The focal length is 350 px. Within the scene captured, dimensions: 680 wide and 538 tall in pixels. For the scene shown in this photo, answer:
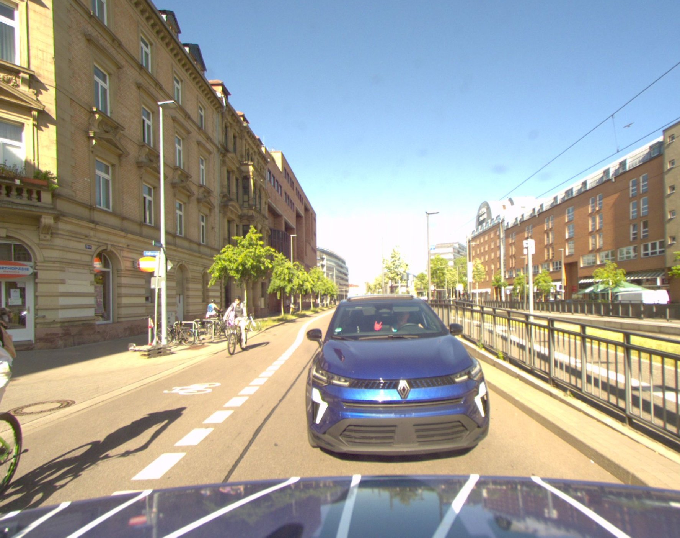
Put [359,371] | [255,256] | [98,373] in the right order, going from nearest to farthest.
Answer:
[359,371]
[98,373]
[255,256]

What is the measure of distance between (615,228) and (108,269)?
184 feet

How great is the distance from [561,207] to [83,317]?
66.8 meters

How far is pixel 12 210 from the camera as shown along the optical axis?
11141 mm

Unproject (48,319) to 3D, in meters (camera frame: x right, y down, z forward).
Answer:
(-9.80, 1.76, 12.18)

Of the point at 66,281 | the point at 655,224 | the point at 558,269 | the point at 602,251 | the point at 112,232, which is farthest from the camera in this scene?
the point at 558,269

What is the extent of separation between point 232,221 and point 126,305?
14027 mm

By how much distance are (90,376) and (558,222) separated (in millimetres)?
68213

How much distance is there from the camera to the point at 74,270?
43.1 ft

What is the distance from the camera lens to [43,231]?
12063 millimetres

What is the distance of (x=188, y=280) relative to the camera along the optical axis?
2141 centimetres

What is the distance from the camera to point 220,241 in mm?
26371

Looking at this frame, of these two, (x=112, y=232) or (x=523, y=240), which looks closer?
(x=112, y=232)

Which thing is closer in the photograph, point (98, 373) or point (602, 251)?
point (98, 373)

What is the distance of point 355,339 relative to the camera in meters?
5.17

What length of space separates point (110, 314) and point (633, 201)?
5532cm

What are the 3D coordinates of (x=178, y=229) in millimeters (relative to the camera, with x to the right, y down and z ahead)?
(-9247, -2172, 20878)

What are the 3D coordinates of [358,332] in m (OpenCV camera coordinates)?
(0.30, 0.97, 5.24)

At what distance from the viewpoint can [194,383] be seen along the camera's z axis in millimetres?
7498

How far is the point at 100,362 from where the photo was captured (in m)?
10.3

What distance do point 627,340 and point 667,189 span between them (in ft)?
124

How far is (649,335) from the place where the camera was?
12988 millimetres

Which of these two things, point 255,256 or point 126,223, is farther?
point 255,256
